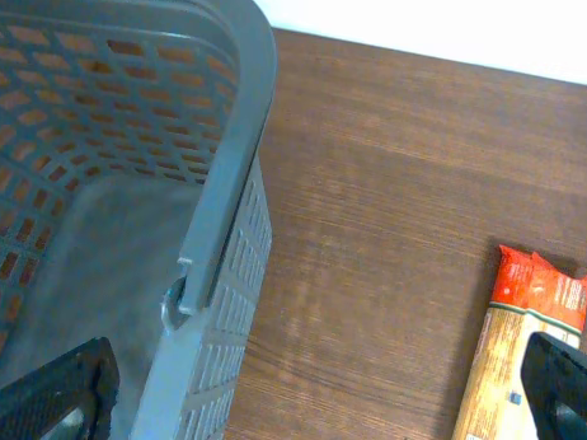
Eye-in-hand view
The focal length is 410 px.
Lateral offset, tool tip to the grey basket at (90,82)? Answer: left: 179mm
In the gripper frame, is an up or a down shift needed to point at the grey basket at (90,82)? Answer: up
